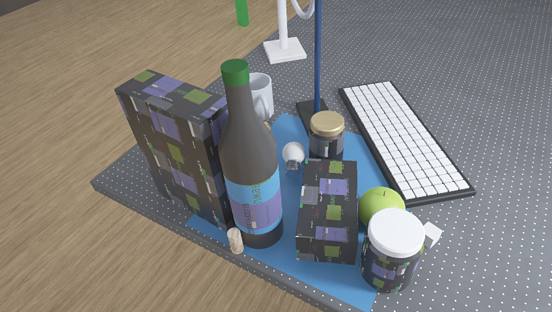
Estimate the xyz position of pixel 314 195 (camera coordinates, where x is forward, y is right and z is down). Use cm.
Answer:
(56.4, 5.9, 6.2)

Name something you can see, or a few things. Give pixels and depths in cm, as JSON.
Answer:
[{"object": "bulb", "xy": [293, 158], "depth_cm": 66.7}, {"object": "bottle", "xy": [249, 162], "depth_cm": 44.5}, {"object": "jar", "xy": [327, 136], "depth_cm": 62.7}, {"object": "block", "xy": [431, 234], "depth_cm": 54.5}]

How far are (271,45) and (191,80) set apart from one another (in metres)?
1.17

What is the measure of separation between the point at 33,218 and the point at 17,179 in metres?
0.28

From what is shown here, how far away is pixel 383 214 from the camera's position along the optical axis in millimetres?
479

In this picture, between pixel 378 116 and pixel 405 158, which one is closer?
pixel 405 158

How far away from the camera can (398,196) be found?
1.822 feet

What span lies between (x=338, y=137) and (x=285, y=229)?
182 mm

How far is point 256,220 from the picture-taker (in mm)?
522

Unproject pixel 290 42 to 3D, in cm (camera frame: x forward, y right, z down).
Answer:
(103.8, 4.2, -32.2)

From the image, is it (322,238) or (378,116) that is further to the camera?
(378,116)

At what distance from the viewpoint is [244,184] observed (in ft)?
1.54

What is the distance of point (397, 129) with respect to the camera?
736 mm

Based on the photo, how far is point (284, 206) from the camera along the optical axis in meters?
0.63

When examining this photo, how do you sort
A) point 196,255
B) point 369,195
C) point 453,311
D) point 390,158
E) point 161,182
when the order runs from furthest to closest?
point 196,255 > point 390,158 > point 161,182 > point 369,195 > point 453,311

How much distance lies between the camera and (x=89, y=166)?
5.350ft

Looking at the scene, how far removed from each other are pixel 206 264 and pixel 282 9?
0.84 meters

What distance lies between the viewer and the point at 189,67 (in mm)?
2213
